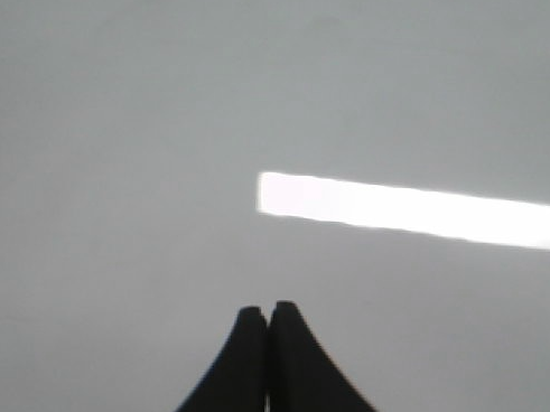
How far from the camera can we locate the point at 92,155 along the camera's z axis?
269 mm

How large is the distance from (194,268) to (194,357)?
1.59 inches

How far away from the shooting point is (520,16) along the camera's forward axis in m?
0.27

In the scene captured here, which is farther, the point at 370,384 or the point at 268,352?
the point at 370,384

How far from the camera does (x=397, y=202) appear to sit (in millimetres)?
254

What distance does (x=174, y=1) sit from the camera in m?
0.29

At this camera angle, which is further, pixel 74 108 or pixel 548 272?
pixel 74 108

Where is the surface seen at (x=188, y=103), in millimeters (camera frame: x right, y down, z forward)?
(-43, -51, 272)

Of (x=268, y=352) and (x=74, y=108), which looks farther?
(x=74, y=108)

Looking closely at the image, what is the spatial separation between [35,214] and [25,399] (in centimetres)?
8.5

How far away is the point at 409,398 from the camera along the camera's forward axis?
23.2 cm

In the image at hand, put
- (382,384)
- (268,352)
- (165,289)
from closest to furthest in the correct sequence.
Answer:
(268,352) < (382,384) < (165,289)

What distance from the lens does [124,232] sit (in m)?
0.26

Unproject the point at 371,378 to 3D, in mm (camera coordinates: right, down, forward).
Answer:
(41, 74, 238)

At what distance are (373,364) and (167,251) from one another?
10.7 centimetres

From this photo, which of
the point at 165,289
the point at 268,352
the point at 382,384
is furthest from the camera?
the point at 165,289

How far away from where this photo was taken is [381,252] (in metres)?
0.25

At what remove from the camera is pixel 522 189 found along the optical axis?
0.25 meters

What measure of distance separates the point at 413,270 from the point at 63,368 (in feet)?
0.55

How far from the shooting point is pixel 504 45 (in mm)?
270

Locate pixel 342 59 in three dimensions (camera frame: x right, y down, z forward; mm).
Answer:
(34, -73, 274)

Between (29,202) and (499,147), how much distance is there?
224 mm

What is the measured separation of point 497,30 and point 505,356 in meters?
0.16
